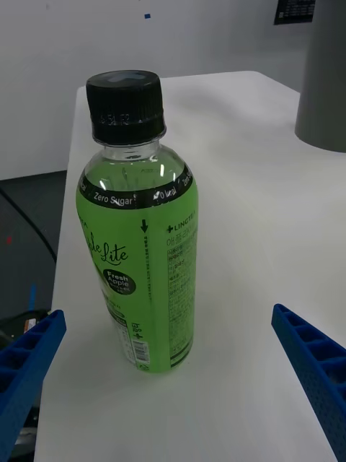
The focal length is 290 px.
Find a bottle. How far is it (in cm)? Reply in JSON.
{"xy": [138, 214], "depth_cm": 12.1}
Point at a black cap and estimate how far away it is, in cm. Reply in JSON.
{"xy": [118, 108], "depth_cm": 10.5}
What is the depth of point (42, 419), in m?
0.200
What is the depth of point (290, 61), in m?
1.883
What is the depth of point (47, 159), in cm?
189.3
